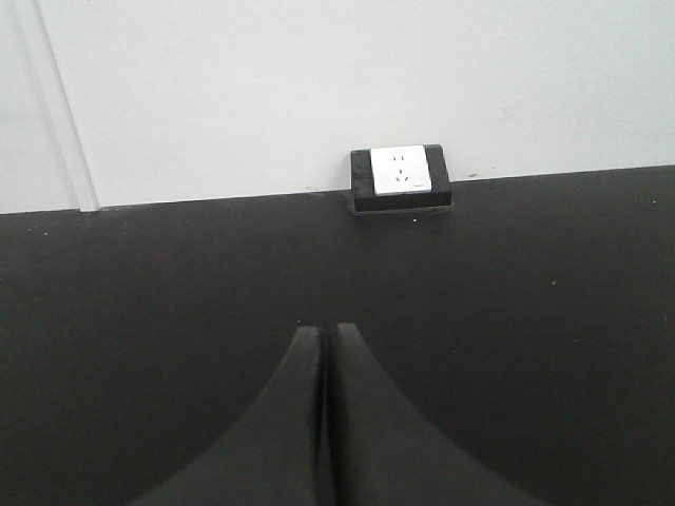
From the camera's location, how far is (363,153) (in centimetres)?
81.2

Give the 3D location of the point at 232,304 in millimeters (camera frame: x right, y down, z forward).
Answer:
(-105, 85, 593)

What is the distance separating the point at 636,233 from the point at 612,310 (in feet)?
0.608

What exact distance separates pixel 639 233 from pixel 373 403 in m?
0.712

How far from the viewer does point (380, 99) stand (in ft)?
2.597

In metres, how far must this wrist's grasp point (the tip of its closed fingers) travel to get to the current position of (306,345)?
0.014

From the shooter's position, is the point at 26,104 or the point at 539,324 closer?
the point at 539,324

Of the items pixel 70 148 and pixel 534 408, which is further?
pixel 70 148

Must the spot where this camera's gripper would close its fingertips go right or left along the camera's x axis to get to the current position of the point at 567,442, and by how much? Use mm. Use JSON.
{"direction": "right", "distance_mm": 188}

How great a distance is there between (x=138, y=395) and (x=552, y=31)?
0.714 metres

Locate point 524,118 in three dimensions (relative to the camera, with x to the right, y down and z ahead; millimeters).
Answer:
(311, -174, 813)

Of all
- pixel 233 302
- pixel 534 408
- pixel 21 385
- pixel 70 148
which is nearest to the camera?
pixel 534 408

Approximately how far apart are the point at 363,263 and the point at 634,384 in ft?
1.023

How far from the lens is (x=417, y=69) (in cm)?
77.0

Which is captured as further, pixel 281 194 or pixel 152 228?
pixel 281 194

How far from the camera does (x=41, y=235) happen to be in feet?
2.548

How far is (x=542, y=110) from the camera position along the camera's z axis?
807 millimetres

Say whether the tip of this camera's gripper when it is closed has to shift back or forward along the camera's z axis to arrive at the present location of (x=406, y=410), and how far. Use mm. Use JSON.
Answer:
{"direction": "back", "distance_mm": 42}

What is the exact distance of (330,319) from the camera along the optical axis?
0.556 meters

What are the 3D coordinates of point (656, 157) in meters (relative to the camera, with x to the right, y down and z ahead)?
(0.540, -0.118, 0.851)

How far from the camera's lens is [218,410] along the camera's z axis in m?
0.457

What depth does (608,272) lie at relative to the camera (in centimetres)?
60.1

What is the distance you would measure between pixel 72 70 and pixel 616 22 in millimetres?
783

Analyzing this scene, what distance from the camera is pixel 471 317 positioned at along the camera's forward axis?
1.784 ft

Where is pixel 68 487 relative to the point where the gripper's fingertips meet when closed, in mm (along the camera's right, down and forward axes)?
(-196, 166, 277)

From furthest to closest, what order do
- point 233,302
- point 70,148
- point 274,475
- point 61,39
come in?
1. point 70,148
2. point 61,39
3. point 233,302
4. point 274,475

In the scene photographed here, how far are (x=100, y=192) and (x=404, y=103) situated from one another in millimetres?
506
